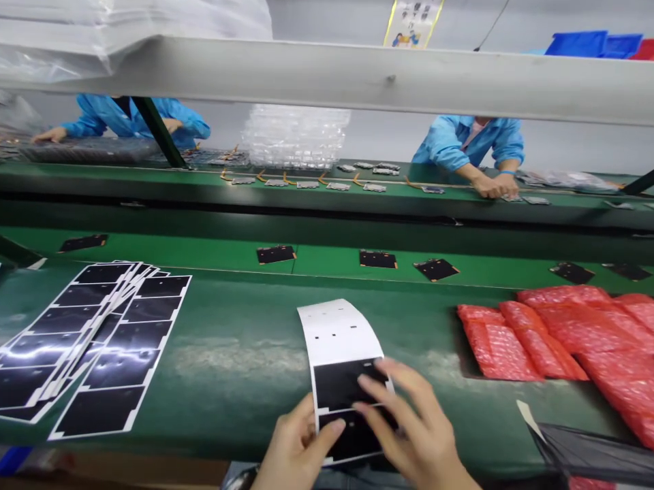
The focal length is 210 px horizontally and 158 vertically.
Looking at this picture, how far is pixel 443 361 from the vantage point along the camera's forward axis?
1.296 feet

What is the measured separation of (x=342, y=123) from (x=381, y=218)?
1.554 ft

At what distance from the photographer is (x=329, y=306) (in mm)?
403

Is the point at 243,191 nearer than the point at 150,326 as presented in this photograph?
No

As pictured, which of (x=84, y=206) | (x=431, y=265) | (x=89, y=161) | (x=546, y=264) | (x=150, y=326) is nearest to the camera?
(x=150, y=326)

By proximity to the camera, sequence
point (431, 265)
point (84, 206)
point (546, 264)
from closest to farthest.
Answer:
point (431, 265) → point (546, 264) → point (84, 206)

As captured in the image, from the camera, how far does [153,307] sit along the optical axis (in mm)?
417

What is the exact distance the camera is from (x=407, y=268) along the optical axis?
1.796 feet

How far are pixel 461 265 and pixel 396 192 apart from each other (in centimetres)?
46.3

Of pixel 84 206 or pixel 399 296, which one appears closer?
pixel 399 296

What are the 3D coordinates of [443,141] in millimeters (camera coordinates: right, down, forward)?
(505, -595, 938)

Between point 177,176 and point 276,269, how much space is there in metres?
0.759

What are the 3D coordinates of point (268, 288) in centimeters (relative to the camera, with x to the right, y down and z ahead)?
(-12.8, 12.5, 46.2)

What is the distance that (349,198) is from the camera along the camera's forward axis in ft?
2.694

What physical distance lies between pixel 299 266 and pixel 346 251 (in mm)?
140

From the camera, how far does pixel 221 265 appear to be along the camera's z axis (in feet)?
1.668

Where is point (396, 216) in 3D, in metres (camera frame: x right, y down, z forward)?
(0.254, -0.140, 0.795)

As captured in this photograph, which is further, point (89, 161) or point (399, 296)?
point (89, 161)

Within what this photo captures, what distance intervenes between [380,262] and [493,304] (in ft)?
0.833

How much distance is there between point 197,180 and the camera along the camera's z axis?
0.846m

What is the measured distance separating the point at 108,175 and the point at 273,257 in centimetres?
88.4

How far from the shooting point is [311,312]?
373mm

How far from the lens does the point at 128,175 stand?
32.27 inches
